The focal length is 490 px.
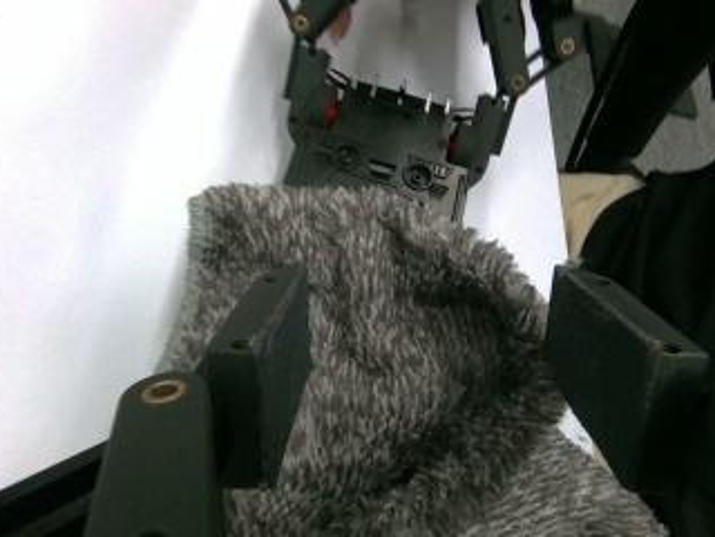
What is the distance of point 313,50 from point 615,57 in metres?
0.372

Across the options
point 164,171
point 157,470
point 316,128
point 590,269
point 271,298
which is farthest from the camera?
point 590,269

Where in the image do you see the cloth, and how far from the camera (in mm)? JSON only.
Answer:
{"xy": [405, 303], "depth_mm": 169}

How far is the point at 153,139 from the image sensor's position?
21.4 centimetres

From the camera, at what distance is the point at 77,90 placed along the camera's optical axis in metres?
0.219

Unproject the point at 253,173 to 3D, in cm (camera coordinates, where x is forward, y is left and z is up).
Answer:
(21.4, 4.5, 4.1)

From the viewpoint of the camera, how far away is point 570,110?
47.14 inches

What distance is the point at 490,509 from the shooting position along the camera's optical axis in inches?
5.56

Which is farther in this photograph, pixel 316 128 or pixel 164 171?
pixel 164 171

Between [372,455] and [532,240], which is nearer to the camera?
[372,455]

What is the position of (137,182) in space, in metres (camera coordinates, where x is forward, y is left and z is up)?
(0.205, 0.090, 0.035)

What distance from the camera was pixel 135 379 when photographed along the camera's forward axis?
0.567ft

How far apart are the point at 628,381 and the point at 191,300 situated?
148 mm

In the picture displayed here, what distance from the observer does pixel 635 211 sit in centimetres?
34.4

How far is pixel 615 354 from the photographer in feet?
0.250

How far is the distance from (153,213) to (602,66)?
138.9 centimetres

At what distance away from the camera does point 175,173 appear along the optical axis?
0.209m

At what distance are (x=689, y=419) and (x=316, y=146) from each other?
14.9 cm
